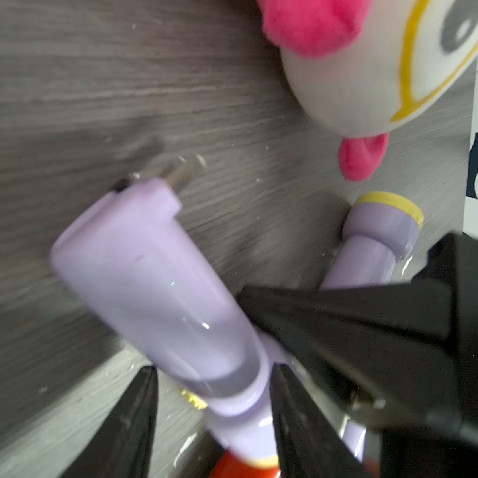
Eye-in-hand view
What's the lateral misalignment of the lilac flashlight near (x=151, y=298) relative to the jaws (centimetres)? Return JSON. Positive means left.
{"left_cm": 1.6}
